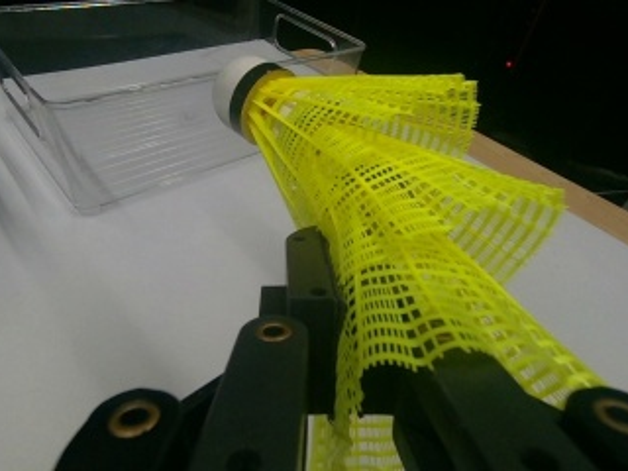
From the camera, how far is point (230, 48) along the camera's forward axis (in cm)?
48.8

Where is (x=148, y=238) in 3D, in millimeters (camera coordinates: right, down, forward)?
(-105, 2, 264)

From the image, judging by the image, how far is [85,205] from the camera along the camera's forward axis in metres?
0.271

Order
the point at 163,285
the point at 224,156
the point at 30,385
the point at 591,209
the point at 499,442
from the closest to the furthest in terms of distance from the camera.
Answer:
the point at 499,442 → the point at 30,385 → the point at 163,285 → the point at 224,156 → the point at 591,209

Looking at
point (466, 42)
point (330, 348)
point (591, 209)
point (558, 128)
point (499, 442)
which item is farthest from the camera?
point (558, 128)

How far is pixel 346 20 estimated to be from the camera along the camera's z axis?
1404 millimetres

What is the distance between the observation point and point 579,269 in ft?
1.038

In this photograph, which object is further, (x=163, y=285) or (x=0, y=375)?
(x=163, y=285)

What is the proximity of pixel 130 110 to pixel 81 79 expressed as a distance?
19.5 cm

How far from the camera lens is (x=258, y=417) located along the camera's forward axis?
5.3cm

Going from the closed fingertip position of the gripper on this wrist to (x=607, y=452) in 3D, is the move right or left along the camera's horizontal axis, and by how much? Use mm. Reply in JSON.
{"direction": "right", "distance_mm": 31}

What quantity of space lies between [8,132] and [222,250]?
0.679ft

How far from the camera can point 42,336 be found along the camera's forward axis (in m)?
0.203

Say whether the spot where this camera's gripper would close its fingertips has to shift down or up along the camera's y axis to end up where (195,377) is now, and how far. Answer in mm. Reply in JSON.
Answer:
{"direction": "down", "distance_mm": 62}

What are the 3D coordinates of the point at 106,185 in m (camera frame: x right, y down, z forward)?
(-0.134, -0.032, 0.270)

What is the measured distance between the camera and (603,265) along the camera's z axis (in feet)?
1.066

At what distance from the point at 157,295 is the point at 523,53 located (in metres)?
1.940

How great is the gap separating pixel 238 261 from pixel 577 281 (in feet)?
0.774

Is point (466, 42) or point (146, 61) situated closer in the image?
point (146, 61)

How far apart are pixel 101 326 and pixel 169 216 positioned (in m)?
0.092

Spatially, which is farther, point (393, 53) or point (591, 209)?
point (393, 53)

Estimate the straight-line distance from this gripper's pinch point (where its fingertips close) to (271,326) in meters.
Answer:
0.043

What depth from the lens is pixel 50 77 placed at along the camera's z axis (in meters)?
0.369

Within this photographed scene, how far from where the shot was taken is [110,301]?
22.6cm

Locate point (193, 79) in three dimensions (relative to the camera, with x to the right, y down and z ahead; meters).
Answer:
(-0.075, -0.096, 0.259)

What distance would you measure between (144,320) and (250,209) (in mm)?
113

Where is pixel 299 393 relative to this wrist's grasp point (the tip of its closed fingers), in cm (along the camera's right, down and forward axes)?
(-0.5, 1.5, -5.6)
